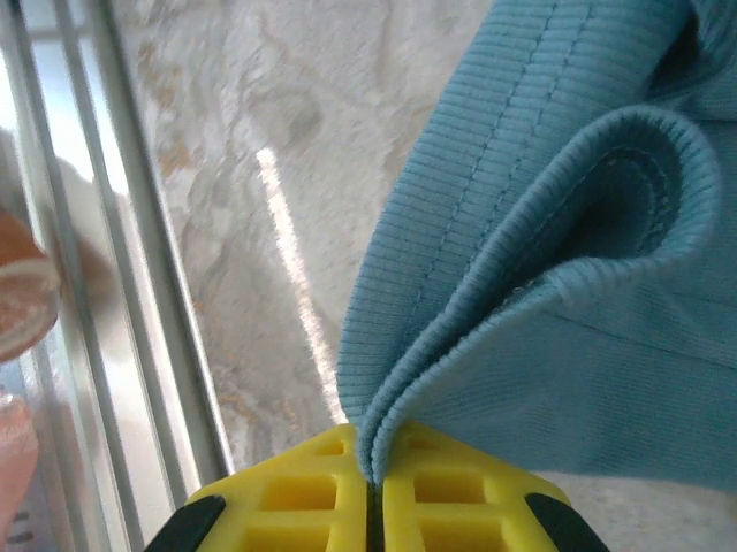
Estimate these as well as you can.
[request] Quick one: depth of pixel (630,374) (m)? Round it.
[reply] About 0.16 m
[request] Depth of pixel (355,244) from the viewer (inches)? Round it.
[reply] About 8 in
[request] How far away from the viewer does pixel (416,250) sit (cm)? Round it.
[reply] About 8 cm
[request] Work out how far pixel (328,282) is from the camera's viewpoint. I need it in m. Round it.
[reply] About 0.20 m
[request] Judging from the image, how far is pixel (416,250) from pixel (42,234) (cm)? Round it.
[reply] About 24 cm
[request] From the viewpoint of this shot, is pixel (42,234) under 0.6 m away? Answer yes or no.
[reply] Yes
